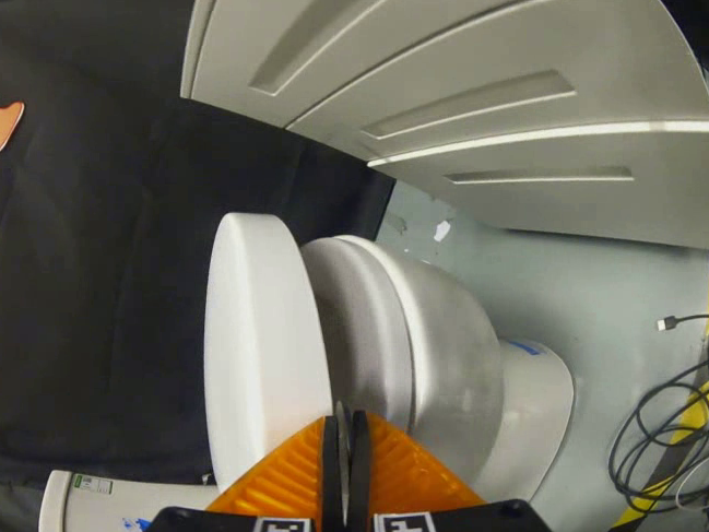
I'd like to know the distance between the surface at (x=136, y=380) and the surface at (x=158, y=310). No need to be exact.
about 27 cm
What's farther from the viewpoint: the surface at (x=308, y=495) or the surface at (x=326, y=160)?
the surface at (x=326, y=160)
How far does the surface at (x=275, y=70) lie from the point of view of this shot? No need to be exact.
about 23 cm
